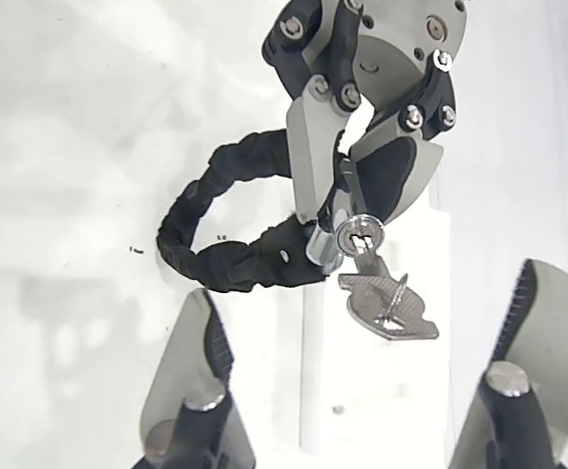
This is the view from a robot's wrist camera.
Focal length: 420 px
In the real scene, point <232, 346> and the lock at pixel <360, 236> are separated by 32.2 centimeters, point to point.
The picture puts point <428, 14> at a depth of 19.0 centimeters.
From point <113, 140> to point <504, 359> it is 41.6 centimeters.
The depth of point <265, 369> is 45.7 centimeters.
